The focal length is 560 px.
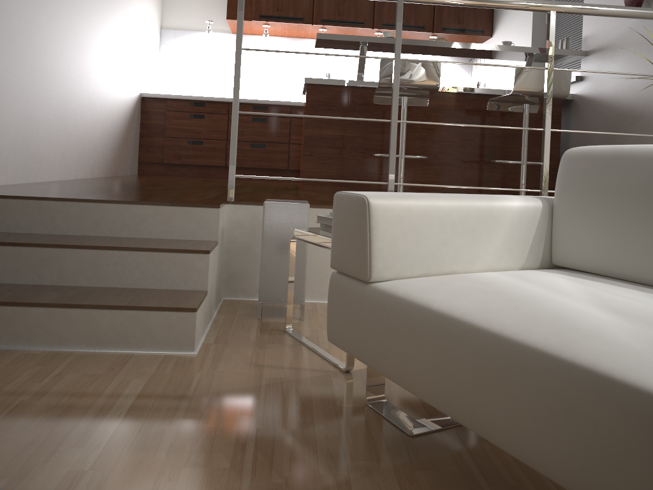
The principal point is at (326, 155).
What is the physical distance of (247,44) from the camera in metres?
6.19

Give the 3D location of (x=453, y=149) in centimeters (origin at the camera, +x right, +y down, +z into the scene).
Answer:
(90, -4, 397)

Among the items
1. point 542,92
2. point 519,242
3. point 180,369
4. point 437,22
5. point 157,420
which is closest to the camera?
point 157,420

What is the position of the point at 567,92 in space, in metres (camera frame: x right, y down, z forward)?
(1.49, -0.39, 3.44)

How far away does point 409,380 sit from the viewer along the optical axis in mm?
1131

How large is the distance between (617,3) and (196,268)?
10.1 ft

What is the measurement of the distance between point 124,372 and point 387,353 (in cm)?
89

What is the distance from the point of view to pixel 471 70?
20.8 feet

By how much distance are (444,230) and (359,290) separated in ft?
0.88

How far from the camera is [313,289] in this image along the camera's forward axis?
2.61m

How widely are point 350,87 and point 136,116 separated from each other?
2.46m

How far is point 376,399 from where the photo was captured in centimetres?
153

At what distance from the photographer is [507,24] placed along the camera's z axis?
210 inches

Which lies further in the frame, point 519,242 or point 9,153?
point 9,153

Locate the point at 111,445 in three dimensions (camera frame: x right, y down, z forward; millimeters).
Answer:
(-475, 641, 1235)

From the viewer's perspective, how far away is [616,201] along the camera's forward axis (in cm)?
143

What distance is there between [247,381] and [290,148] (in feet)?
13.2

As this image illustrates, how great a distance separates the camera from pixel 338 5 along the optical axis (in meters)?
5.63

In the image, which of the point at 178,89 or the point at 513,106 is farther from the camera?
the point at 178,89

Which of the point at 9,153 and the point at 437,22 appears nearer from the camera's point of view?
the point at 9,153

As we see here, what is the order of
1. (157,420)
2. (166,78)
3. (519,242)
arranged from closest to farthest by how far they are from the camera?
(157,420), (519,242), (166,78)

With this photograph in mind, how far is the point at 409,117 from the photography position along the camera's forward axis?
3.95 m

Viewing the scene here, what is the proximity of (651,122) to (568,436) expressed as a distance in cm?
283
